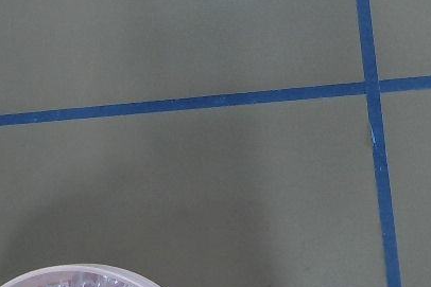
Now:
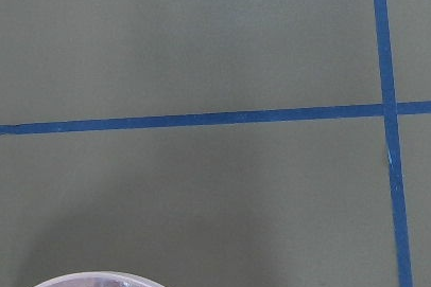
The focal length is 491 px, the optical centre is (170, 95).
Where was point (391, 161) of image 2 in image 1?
[374, 140]
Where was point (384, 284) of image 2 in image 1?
[370, 266]
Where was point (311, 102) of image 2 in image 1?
[291, 82]
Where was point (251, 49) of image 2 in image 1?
[228, 30]
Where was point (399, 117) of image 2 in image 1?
[382, 94]
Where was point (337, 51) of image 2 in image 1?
[316, 29]
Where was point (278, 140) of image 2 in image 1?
[259, 123]
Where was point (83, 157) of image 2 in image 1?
[60, 147]
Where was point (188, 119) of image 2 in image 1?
[166, 104]
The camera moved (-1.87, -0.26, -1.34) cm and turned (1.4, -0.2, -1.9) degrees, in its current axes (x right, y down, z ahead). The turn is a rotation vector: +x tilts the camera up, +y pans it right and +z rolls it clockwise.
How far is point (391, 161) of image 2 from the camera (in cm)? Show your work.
In image 1: (374, 140)
Lens distortion: small
With the camera's turn undone = (374, 140) rotated by (-1.4, 0.2, 1.9) degrees = (375, 159)
Disparity in x = 375 - 391 = -16 px
Pixels from centre = 375 - 170 = 205 px
Depth = (focal length * move right - pixels from centre * move ahead) / disparity = (491 * (-1.87) - 205 * (-1.34)) / (-16) = (-918.17 - (-274.7)) / (-16) = -643.47 / (-16) = 40.2 cm
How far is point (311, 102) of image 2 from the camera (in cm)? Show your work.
In image 1: (291, 82)
Lens distortion: small
With the camera's turn undone = (291, 82) rotated by (-1.4, 0.2, 1.9) degrees = (293, 98)
Disparity in x = 293 - 311 = -18 px
Pixels from centre = 293 - 170 = 123 px
Depth = (focal length * move right - pixels from centre * move ahead) / disparity = (491 * (-1.87) - 123 * (-1.34)) / (-18) = (-918.17 - (-164.82)) / (-18) = -753.35 / (-18) = 41.9 cm
